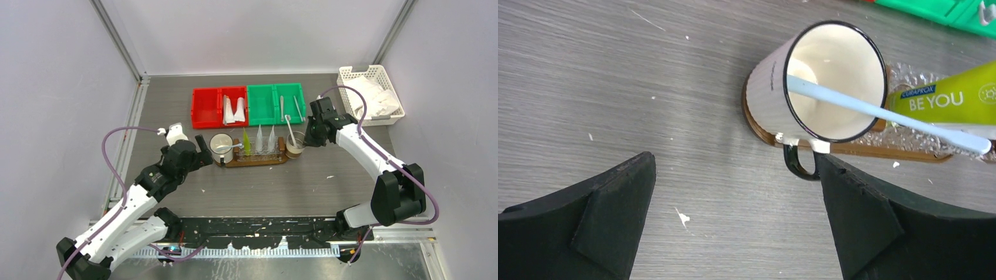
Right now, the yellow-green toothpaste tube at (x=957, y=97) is 17 cm from the gripper tips.
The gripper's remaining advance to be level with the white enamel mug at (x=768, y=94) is 8 cm.
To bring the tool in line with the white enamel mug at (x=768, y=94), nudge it right.
